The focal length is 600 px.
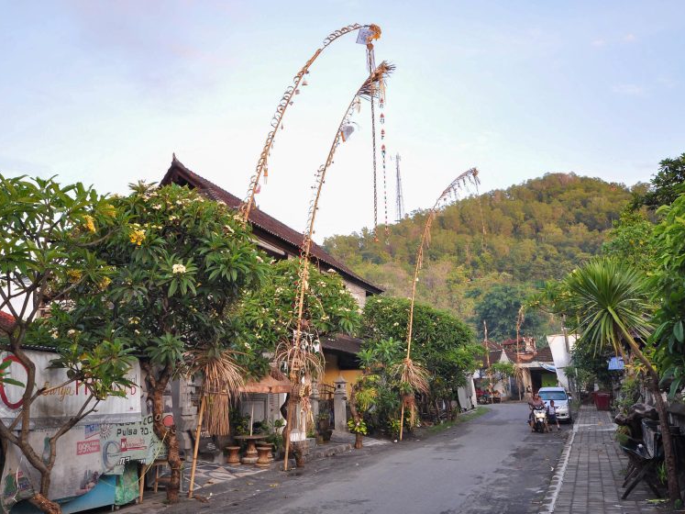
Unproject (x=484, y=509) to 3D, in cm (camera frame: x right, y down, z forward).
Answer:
(239, 424, 1003)

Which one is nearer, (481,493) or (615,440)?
(481,493)

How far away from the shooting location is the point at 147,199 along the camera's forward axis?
36.6 feet

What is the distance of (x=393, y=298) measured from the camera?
27518mm

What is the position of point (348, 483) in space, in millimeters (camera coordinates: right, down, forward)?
(140, 4976, 13133)

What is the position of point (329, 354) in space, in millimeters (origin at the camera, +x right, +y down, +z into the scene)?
(-565, 4286, 26171)

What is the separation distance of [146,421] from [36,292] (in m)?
3.67

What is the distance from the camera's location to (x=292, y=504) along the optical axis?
10.9m

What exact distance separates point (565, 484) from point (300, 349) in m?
7.29

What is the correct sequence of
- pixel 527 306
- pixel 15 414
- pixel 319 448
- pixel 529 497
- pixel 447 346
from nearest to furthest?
pixel 15 414 → pixel 529 497 → pixel 527 306 → pixel 319 448 → pixel 447 346

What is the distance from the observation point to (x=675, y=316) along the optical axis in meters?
7.61

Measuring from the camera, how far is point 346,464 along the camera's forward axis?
54.2 feet

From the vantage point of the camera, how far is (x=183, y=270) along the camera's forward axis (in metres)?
10.4

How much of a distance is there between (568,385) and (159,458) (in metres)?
46.5

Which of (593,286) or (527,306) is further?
(527,306)

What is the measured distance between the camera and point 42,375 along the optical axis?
9.53m

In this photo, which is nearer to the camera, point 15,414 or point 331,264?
point 15,414

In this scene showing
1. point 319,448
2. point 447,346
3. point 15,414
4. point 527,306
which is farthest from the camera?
point 447,346

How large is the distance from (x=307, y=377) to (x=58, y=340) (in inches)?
287

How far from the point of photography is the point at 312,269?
59.4 ft

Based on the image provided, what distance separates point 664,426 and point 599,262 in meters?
2.76

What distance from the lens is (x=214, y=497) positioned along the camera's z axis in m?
12.0

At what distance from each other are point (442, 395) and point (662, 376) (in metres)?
22.0
